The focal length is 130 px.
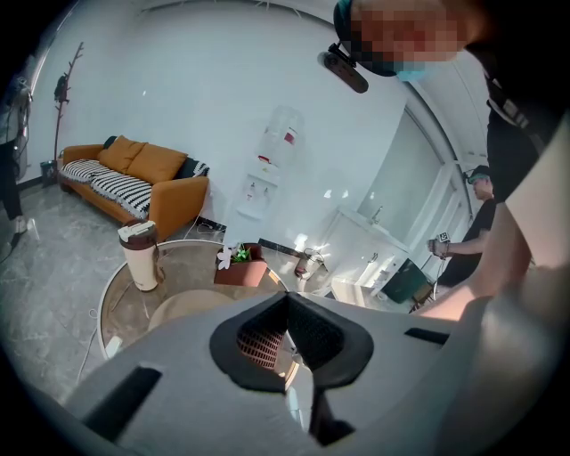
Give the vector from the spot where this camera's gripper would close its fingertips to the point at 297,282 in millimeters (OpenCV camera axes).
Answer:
(115, 520, 1192)

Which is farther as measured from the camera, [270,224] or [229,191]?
[270,224]

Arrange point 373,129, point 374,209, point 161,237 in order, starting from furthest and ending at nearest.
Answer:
point 374,209 > point 373,129 > point 161,237

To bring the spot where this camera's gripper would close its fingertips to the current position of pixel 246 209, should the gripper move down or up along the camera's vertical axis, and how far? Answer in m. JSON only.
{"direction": "up", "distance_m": 0.184}

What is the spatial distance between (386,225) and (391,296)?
1217mm

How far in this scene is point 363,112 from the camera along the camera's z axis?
3.491ft

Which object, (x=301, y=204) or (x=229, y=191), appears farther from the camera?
(x=301, y=204)

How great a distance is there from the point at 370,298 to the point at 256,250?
1.855 metres

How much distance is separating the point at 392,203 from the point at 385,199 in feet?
0.556

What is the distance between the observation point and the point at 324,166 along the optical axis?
4.188 ft

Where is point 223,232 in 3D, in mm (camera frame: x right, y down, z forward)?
(-692, 68, 1443)

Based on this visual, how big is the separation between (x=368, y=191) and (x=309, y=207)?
0.801m

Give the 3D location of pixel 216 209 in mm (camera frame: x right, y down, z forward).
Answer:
(-716, -172, 1338)

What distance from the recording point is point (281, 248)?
1.614m

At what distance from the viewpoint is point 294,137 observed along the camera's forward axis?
3.072 ft

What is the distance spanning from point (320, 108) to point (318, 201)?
95.4 cm

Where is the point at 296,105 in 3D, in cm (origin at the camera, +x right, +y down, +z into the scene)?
(10.5, -112.5, 101.5)

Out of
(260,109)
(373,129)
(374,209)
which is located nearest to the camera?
(260,109)

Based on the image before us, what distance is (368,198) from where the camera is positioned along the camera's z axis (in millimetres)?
1539

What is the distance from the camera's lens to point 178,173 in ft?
3.340

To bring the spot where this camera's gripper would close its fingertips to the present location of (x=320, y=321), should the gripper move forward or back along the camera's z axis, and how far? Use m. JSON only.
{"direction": "back", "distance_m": 0.042}

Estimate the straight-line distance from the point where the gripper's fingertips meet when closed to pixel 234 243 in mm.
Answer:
368

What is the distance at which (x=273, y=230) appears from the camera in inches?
59.27

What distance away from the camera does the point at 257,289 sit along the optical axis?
1.613 ft

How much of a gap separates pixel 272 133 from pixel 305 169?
49.3cm

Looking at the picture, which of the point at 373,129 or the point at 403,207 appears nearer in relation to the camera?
the point at 373,129

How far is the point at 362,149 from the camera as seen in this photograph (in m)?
1.229
